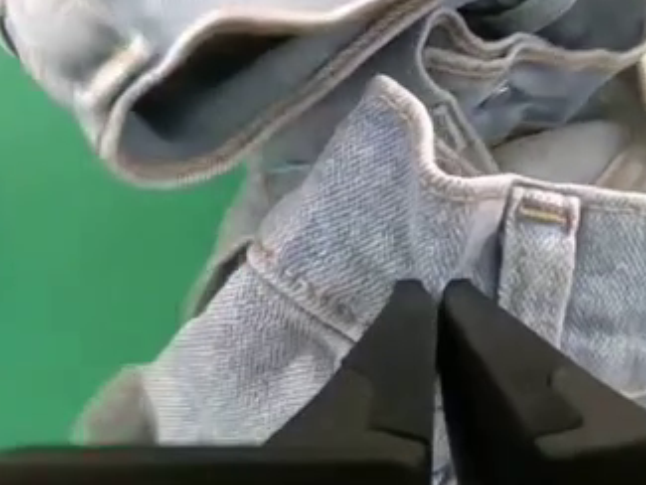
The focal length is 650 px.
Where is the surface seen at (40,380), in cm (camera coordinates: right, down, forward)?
(-16.7, 8.2, 39.7)

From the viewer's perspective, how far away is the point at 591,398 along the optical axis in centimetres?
6.5

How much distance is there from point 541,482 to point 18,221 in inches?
16.37

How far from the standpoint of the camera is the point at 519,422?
63 millimetres

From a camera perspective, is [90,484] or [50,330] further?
[50,330]

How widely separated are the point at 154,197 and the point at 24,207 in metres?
0.08

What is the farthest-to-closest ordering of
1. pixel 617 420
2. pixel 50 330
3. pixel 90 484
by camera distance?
pixel 50 330, pixel 617 420, pixel 90 484

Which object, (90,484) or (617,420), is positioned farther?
(617,420)

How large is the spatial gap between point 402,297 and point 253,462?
0.06 m

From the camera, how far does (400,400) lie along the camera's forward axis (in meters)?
0.07

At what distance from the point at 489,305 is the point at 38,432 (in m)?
0.37

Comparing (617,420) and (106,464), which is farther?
(617,420)

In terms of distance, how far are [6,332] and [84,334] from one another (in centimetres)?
4.8

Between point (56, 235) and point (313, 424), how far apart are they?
385 mm

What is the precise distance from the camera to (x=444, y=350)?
9.2 centimetres

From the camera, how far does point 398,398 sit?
0.07 m

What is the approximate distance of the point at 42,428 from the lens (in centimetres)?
39.2

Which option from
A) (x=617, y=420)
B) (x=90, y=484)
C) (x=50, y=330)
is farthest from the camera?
(x=50, y=330)

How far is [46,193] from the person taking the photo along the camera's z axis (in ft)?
1.37

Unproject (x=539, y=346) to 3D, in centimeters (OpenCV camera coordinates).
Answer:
(2.7, 1.3, 7.8)

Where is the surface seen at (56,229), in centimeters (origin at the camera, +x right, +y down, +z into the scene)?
(-16.5, -0.8, 41.2)

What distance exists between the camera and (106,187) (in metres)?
0.41

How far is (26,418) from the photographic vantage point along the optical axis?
39.5cm
